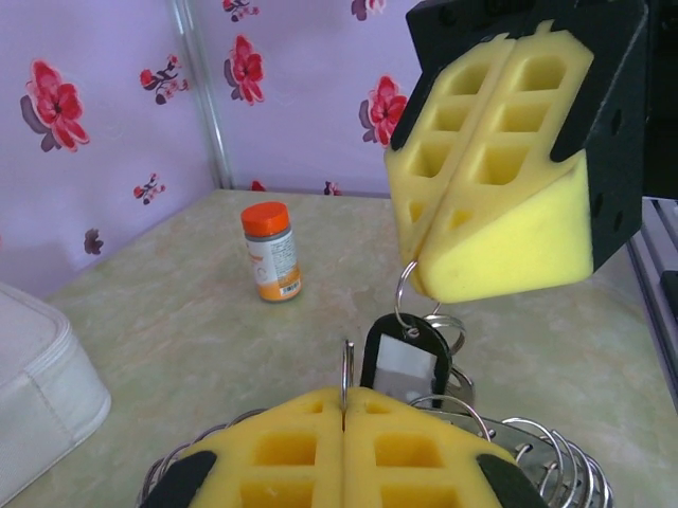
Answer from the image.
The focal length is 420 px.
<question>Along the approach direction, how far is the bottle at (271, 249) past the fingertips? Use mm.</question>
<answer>328</answer>
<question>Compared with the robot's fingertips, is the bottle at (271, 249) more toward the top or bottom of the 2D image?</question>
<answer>top</answer>
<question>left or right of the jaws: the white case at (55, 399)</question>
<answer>left</answer>
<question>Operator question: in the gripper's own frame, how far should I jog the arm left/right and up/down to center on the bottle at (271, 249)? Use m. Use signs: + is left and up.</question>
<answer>[0.081, -0.144]</answer>
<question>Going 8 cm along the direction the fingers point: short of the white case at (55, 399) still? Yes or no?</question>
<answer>yes</answer>
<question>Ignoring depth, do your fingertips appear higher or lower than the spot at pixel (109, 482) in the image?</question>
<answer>higher</answer>
